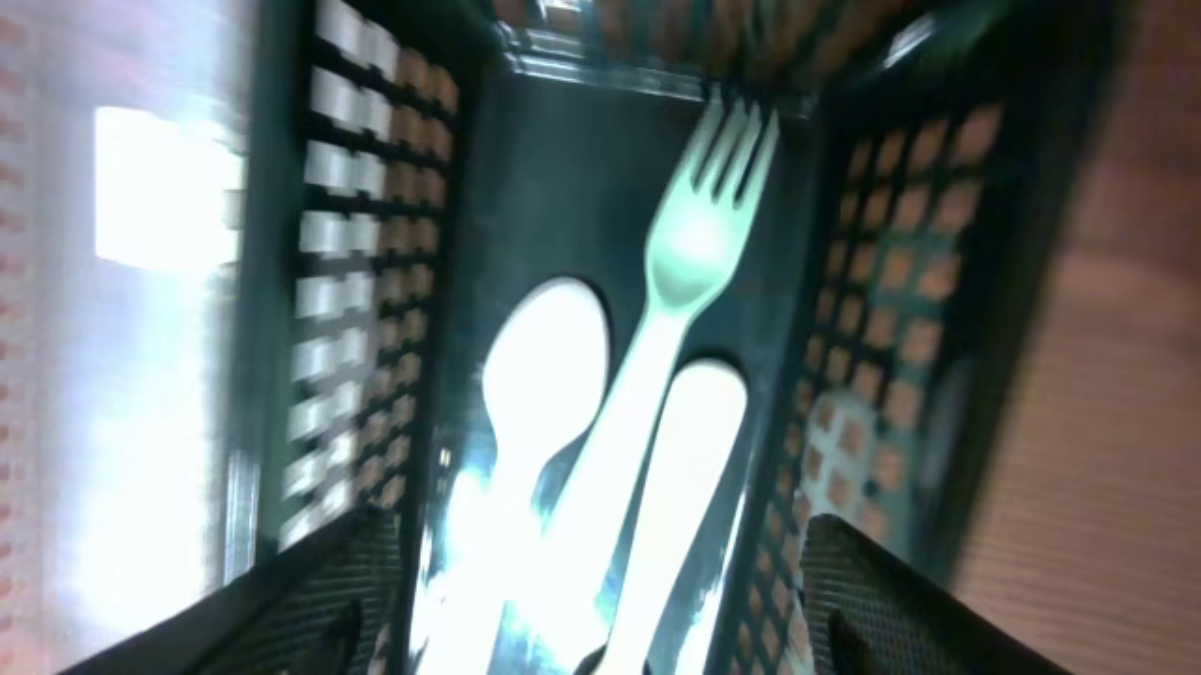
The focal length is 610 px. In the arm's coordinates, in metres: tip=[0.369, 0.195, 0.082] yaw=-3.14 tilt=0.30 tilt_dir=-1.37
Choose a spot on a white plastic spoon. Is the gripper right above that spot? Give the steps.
White plastic spoon: at (548, 357)
Going straight down, the gripper lands at: (612, 419)
Error right in the picture: about -0.019 m
Error up in the picture: about 0.017 m
Picture right, in the arm's axes = (cos(yaw), sin(yaw)) = (cos(-3.14), sin(-3.14)) = (-1.000, -0.002)
Picture up, in the arm's axes = (-sin(yaw), cos(yaw)) = (0.002, -1.000)
Move = error right * picture right + error up * picture up = -0.019 * (-1.000, -0.002) + 0.017 * (0.002, -1.000) = (0.019, -0.017) m
Goal = tip + move = (0.369, 0.195) + (0.019, -0.017) = (0.388, 0.178) m
Length of the move = sqrt(0.019^2 + (-0.017)^2) = 0.025 m
Lined up (within 0.02 m)? 0.025 >= 0.02, so no
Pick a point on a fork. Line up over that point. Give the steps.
Fork: at (699, 235)
Going straight down, the gripper lands at: (612, 419)
Error right in the picture: about 0.022 m
Error up in the picture: about 0.051 m
Picture right, in the arm's axes = (cos(yaw), sin(yaw)) = (cos(-3.14), sin(-3.14)) = (-1.000, -0.002)
Picture up, in the arm's axes = (-sin(yaw), cos(yaw)) = (0.002, -1.000)
Move = error right * picture right + error up * picture up = 0.022 * (-1.000, -0.002) + 0.051 * (0.002, -1.000) = (-0.022, -0.051) m
Goal = tip + move = (0.369, 0.195) + (-0.022, -0.051) = (0.347, 0.144) m
Length of the move = sqrt((-0.022)^2 + (-0.051)^2) = 0.056 m
Lined up before the move (within 0.02 m)? 0.056 >= 0.02, so no
